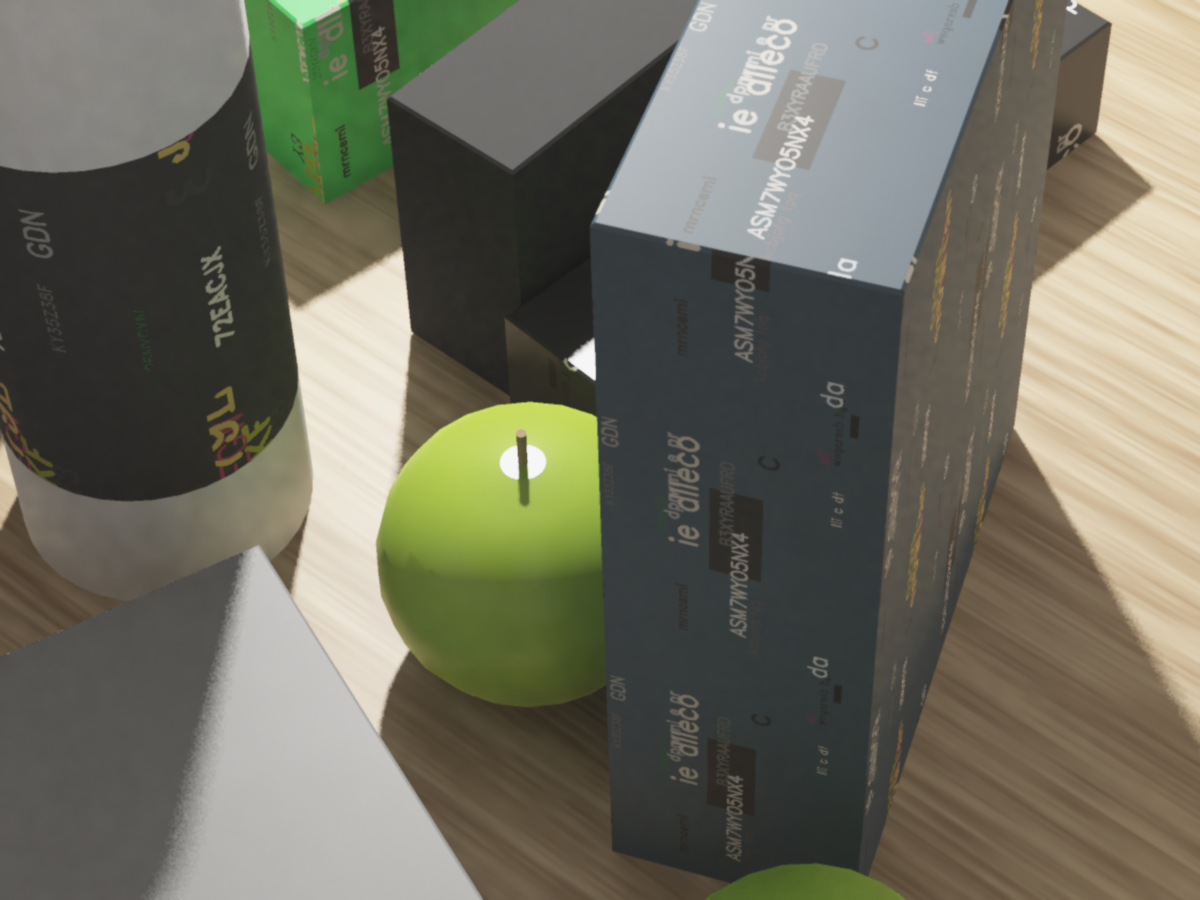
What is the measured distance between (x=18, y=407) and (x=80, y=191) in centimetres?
8.5

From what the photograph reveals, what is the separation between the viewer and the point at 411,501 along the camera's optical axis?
693mm

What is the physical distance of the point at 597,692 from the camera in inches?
28.64

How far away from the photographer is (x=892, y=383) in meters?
0.55

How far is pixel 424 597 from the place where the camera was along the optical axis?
0.69 m

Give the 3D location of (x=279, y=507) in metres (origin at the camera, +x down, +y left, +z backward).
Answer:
(0.015, 0.081, -0.748)

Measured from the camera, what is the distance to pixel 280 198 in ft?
2.77

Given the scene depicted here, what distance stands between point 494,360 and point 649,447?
0.21 meters

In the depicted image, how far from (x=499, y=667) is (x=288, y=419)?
0.307 feet

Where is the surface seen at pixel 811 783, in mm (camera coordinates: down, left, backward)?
(73, -46, -649)

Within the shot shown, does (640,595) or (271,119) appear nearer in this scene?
(640,595)

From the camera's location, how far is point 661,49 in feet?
2.47

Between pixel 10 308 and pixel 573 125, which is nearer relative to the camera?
pixel 10 308

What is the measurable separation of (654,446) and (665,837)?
137 mm

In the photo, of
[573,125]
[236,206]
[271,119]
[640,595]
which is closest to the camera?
[640,595]

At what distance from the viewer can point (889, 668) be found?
2.086ft

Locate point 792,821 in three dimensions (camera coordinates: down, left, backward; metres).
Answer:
(0.083, -0.043, -0.662)

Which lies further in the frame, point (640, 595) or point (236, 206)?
point (236, 206)

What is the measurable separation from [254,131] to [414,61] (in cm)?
16.5

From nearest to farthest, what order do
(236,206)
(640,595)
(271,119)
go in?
(640,595)
(236,206)
(271,119)

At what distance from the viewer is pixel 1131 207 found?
2.738 ft

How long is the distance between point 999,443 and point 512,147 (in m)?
0.14

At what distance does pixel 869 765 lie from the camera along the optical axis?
2.104 feet
